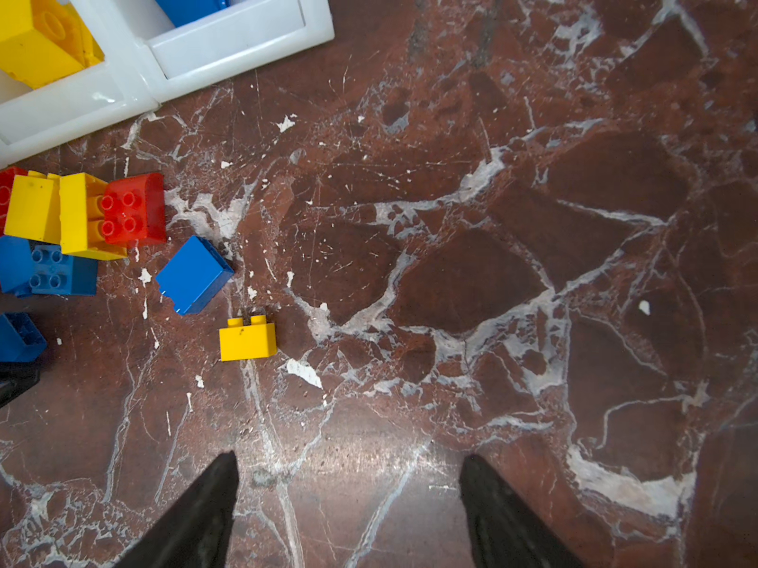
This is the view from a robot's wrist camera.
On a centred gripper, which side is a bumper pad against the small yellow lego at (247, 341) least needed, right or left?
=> right
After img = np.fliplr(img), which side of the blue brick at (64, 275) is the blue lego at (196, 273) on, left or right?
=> left
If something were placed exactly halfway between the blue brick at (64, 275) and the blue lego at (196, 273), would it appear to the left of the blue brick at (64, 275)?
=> no
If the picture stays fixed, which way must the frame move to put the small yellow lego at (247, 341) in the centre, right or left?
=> left
